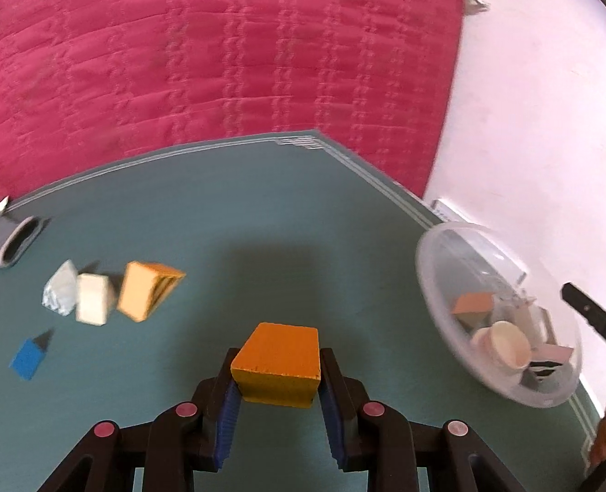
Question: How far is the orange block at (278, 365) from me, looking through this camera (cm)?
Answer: 9.1 cm

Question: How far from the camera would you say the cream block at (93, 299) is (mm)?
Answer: 175 mm

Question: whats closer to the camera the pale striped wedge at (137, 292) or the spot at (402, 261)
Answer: the pale striped wedge at (137, 292)

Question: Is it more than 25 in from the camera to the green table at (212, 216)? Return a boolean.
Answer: false

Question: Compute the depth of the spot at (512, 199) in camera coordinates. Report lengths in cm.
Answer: 67.5 cm

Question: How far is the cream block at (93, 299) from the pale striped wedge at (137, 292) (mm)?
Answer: 40 mm

